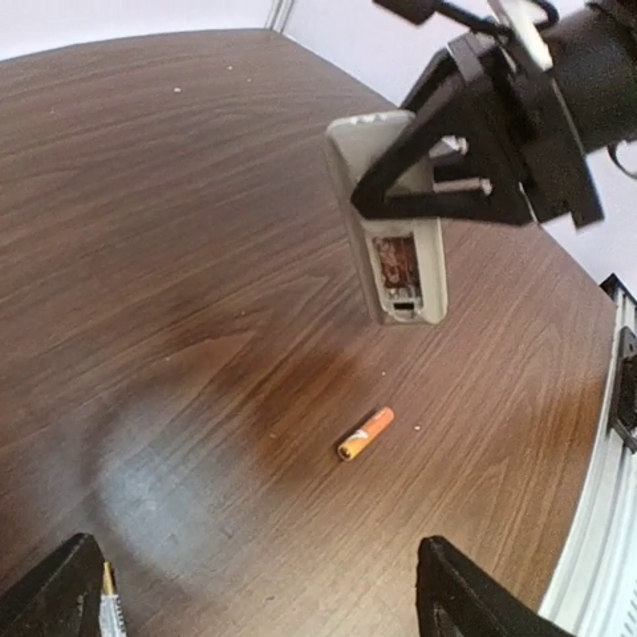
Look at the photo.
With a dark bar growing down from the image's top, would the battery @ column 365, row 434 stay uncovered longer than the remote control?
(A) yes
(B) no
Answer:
(A)
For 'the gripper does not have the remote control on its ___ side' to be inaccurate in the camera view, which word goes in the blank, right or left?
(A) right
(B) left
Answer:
(A)
